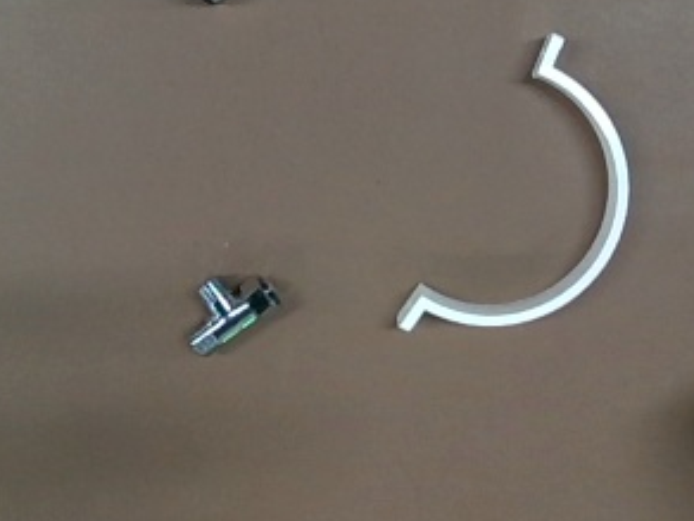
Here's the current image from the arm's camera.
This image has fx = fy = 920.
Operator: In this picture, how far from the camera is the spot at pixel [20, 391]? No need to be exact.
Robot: ~582 mm
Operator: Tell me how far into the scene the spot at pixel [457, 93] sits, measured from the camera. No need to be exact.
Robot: ~543 mm
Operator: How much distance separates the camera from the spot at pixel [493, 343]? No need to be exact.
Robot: ~566 mm
